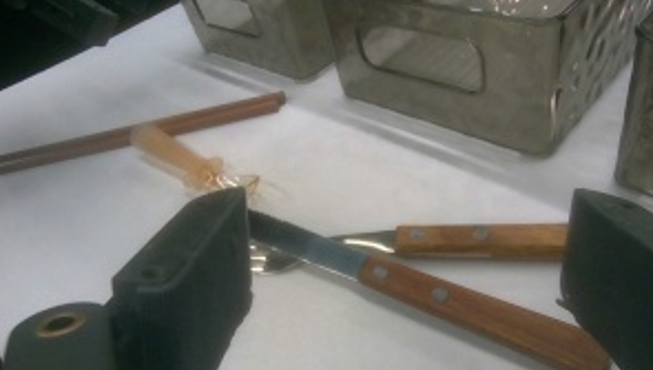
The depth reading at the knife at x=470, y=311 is 17.7 centimetres.
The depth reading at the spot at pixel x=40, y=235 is 30.1 centimetres.
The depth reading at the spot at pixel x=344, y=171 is 27.4 centimetres.
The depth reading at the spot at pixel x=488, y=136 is 25.4 centimetres.
